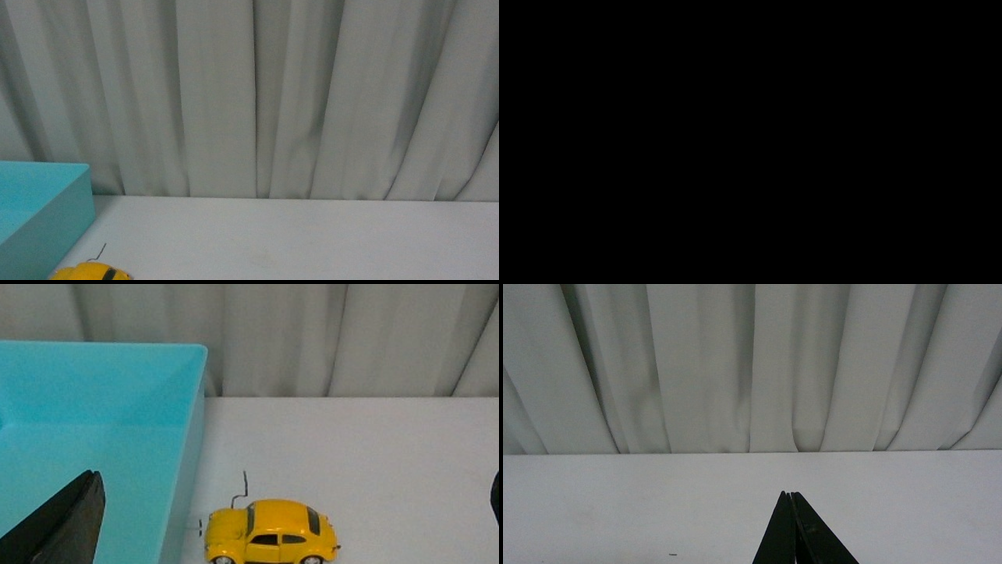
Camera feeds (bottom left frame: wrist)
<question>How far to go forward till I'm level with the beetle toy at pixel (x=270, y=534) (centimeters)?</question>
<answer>~17.6 centimeters</answer>
